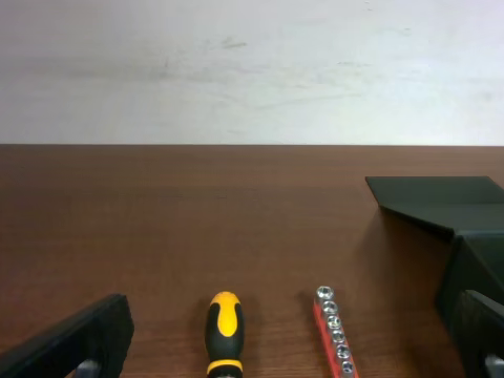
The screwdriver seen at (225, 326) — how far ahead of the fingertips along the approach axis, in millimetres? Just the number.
111
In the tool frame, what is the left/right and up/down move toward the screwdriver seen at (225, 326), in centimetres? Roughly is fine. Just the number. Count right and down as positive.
[-5, 13]
